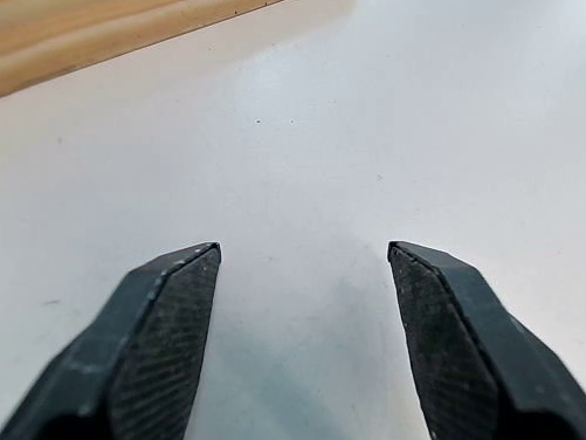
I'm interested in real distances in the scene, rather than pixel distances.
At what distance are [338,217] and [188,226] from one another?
51 millimetres

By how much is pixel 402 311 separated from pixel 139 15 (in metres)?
0.164

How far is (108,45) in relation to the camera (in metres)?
0.159

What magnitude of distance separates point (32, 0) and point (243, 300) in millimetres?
130

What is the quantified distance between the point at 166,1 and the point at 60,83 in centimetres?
5.9

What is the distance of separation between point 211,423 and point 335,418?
0.031 metres

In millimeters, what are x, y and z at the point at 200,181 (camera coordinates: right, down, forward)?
(-33, -13, 128)

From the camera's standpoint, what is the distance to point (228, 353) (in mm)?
94

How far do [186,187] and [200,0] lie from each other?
106mm

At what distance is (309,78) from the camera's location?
0.564ft

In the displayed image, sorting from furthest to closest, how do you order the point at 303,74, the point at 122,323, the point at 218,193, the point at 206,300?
the point at 303,74 > the point at 218,193 > the point at 206,300 > the point at 122,323

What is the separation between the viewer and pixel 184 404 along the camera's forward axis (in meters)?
0.072

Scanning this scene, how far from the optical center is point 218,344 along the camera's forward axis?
9.5 cm

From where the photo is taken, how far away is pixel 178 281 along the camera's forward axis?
2.89 inches

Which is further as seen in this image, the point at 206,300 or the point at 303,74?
the point at 303,74

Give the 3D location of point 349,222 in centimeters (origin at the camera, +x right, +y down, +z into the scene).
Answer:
(2.0, 0.1, 12.6)

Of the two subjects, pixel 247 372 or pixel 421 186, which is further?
pixel 421 186

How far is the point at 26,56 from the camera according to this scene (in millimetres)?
140

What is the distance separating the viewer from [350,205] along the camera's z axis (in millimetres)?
130

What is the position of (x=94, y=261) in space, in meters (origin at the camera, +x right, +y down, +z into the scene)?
(-0.059, 0.012, 0.106)

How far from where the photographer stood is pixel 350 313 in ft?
0.347

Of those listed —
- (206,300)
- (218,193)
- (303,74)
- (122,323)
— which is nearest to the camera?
(122,323)
